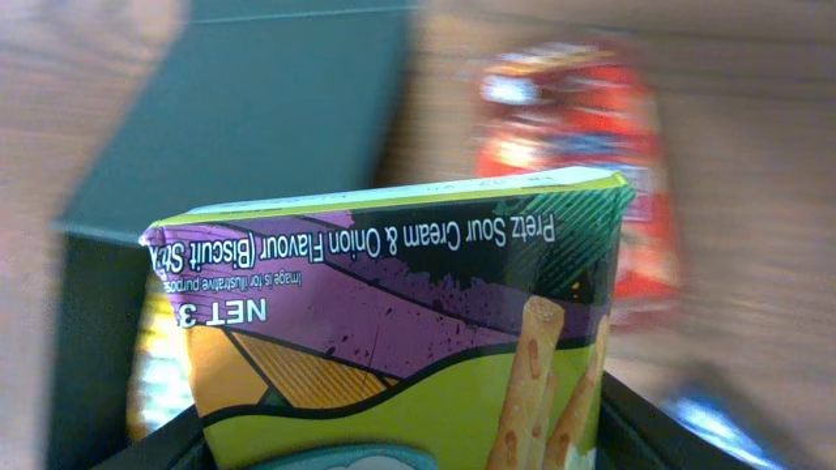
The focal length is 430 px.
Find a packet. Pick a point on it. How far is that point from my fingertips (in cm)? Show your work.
Where the fingertips would meet: pixel (413, 388), depth ≈ 9.5 cm
Packet: pixel (389, 311), depth ≈ 6.6 cm
Forward = object depth − fingertip depth = 6.6 − 9.5 = -2.9 cm
Right of the fingertips ≈ -0.4 cm
Down from the fingertips ≈ -2.3 cm
Total distance = √(forward² + right² + down²) = √((-2.9)² + (-0.4)² + (-2.3)²) = 3.7 cm
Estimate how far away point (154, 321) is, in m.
0.318
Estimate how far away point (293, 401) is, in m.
0.067
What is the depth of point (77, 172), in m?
0.373
